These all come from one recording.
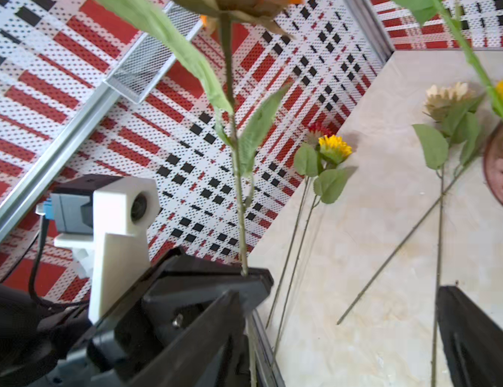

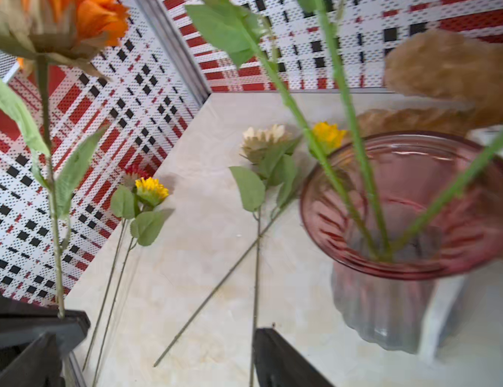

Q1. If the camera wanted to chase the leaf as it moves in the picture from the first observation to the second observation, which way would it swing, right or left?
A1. left

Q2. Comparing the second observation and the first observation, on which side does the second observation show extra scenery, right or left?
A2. right

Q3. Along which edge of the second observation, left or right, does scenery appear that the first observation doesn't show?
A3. right

